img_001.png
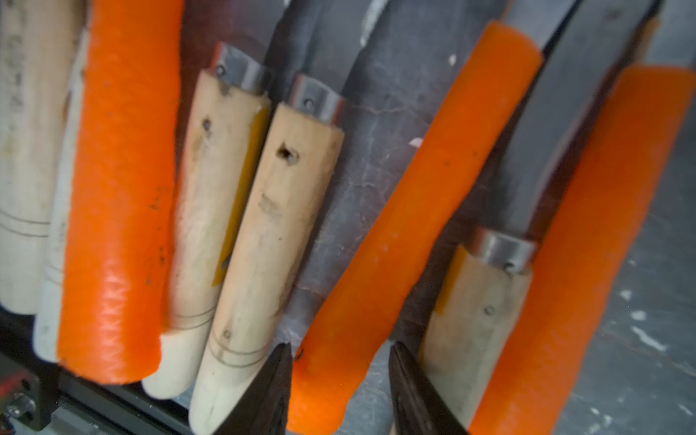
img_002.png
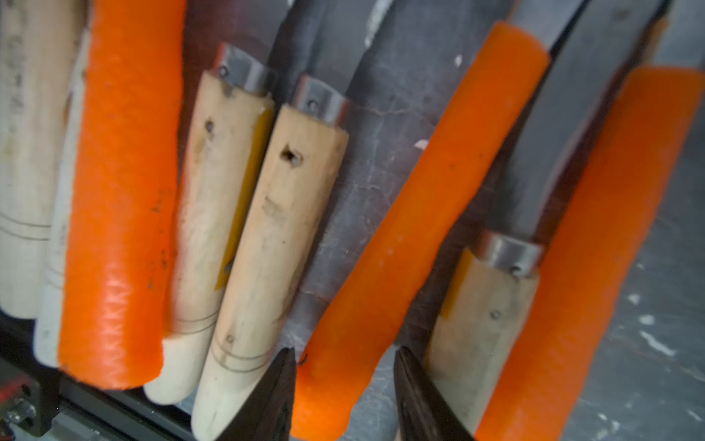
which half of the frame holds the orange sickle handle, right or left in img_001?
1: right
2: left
2
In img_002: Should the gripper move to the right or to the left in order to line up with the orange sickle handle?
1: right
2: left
2
